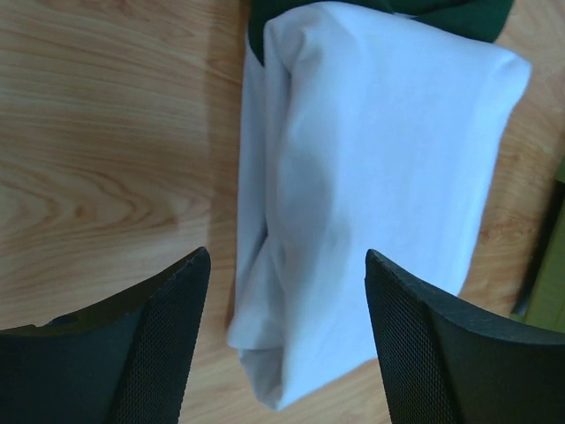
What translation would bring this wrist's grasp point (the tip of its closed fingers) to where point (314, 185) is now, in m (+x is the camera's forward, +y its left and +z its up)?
(-0.006, -0.012, 0.033)

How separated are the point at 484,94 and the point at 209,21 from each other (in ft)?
0.57

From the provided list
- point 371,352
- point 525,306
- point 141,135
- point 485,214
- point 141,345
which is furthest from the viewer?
point 525,306

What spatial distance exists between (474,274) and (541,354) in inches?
16.20

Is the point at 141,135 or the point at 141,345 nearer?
the point at 141,345

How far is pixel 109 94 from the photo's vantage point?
12.7 cm

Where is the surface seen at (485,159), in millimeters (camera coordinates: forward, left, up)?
(234, -135, 38)

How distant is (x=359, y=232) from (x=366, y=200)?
1.6 cm

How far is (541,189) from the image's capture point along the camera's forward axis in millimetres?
450

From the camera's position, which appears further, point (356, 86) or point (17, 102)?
point (356, 86)

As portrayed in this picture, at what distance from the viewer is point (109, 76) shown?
125 millimetres

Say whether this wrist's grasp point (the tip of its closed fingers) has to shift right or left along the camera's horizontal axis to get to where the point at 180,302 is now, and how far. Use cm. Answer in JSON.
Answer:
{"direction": "left", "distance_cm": 3.5}

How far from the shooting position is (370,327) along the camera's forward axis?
0.19 m

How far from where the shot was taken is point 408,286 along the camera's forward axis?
0.10m

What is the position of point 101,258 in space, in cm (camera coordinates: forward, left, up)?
(14.5, 8.0, -1.9)

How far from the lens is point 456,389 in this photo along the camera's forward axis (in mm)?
71

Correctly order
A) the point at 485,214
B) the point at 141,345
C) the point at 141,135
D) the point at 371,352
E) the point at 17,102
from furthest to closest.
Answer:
the point at 485,214
the point at 371,352
the point at 141,135
the point at 17,102
the point at 141,345

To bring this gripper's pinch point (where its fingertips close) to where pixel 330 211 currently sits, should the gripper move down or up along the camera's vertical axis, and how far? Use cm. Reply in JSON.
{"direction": "up", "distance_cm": 2.2}

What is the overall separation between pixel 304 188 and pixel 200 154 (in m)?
0.05

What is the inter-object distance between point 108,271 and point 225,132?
0.265ft

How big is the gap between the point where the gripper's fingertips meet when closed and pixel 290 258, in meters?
0.004

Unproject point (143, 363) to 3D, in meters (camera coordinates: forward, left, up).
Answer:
(0.086, 0.036, -0.037)

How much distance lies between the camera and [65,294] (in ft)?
0.46

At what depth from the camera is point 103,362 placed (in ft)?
0.22

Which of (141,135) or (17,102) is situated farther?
(141,135)

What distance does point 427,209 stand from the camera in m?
0.21
